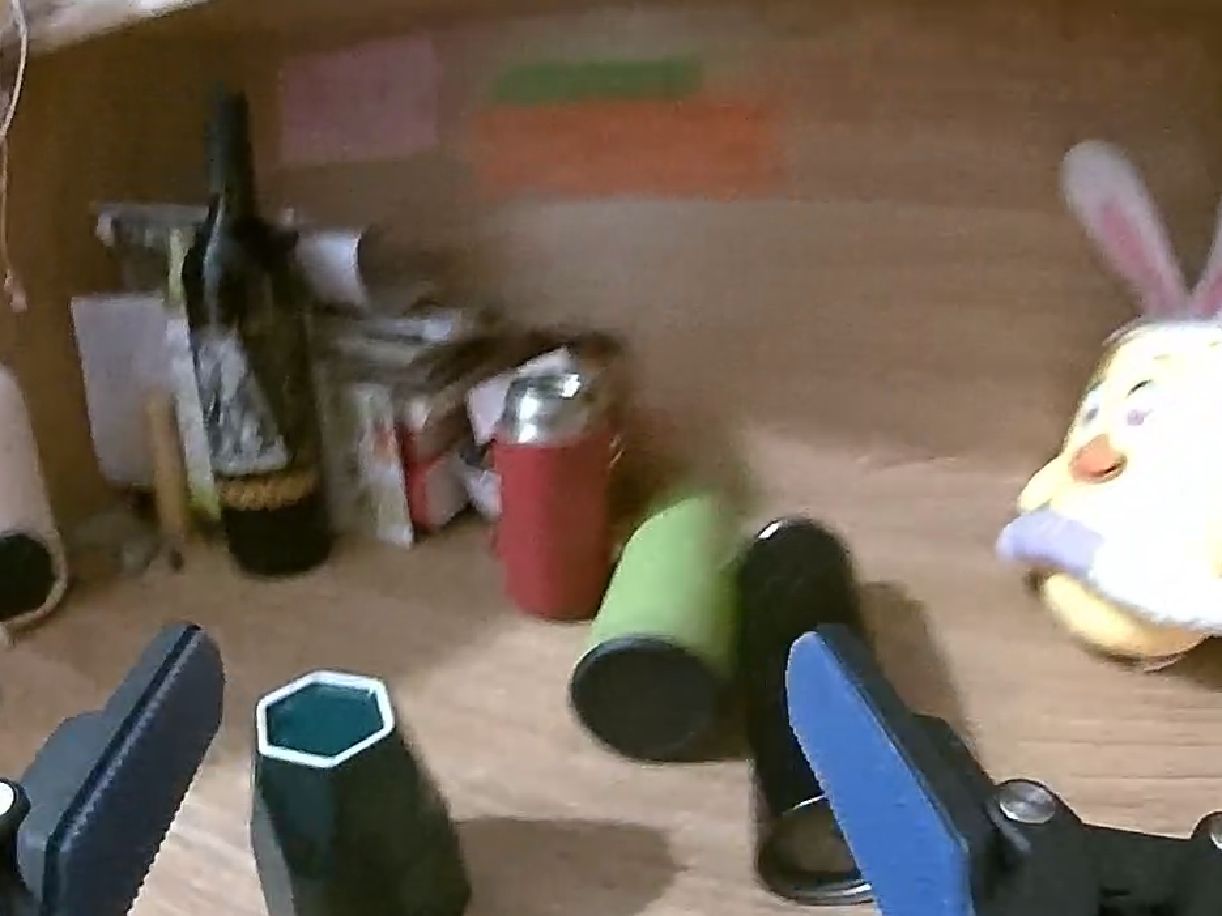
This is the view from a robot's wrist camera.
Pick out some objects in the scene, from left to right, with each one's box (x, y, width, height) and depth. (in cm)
dark wine bottle: [183, 93, 148, 483], 43.8 cm
pink sticky note: [278, 35, 160, 131], 56.7 cm
orange paper strip: [468, 98, 314, 101], 47.9 cm
green paper strip: [491, 60, 212, 46], 50.3 cm
red thermos: [493, 372, 121, 249], 39.7 cm
green cylindrical tumbler: [570, 491, 166, 270], 30.8 cm
black cylindrical tumbler: [736, 517, 136, 387], 34.5 cm

